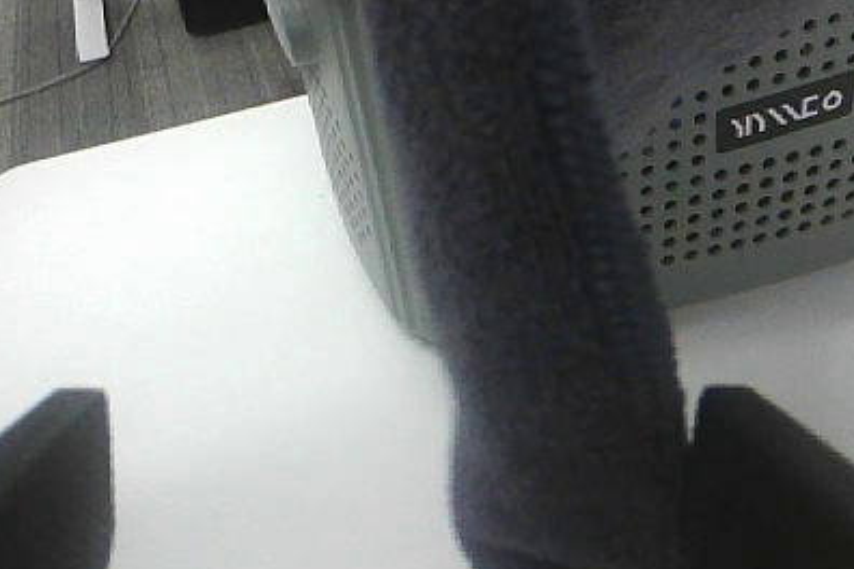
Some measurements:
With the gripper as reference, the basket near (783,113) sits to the right.
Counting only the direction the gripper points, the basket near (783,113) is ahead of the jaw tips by 0.31 metres.
